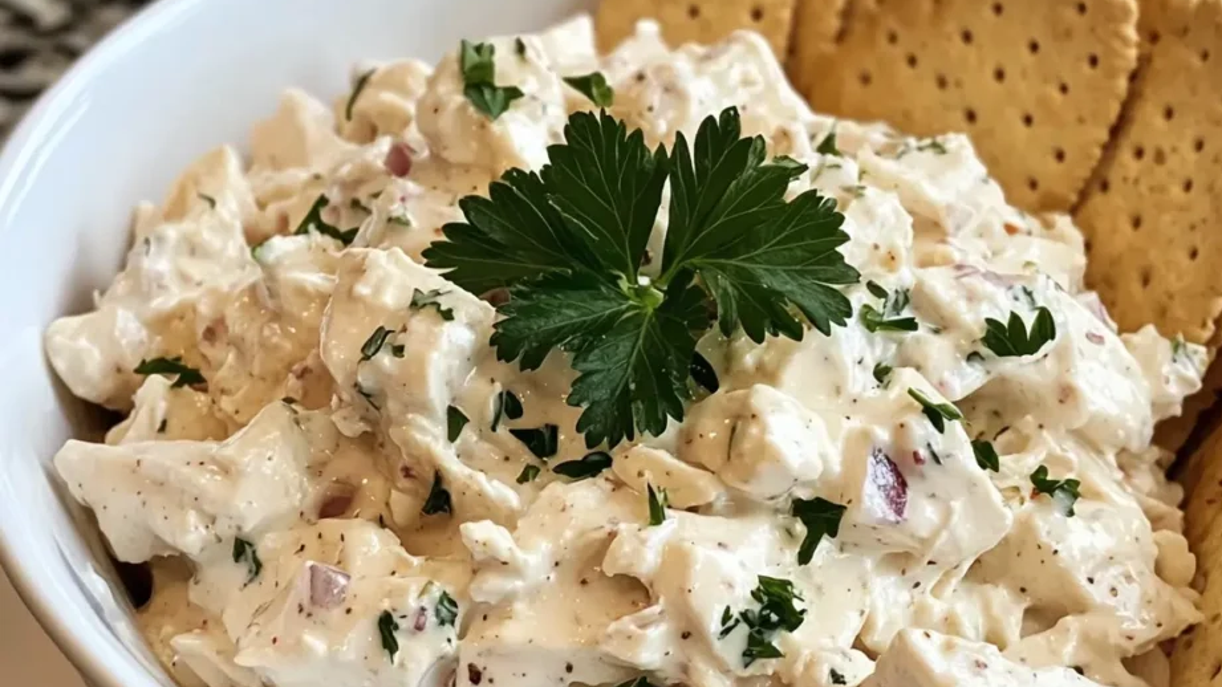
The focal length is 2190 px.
- From this vantage point, how far off is the creamy chicken salad at pixel 641,525?
- About 0.258 meters
- From this vantage point, how far off is the parsley garnish at pixel 604,255?
- About 0.267 meters
- From this vantage point, how far off is the square cracker at pixel 1189,162?
- About 0.321 meters
- From this vantage point, how far off is pixel 85,421?
- About 0.296 meters
- From this vantage point, how far off is pixel 190,257?
- About 0.309 meters
- From this vantage point, how far off is pixel 266,369?
- About 0.281 meters
- I want to know how far pixel 287,134 is from the camera.
- About 0.337 meters
- Calculate the distance from the creamy chicken salad at pixel 641,525 to the square cracker at pixel 1189,162.
- About 0.113 meters
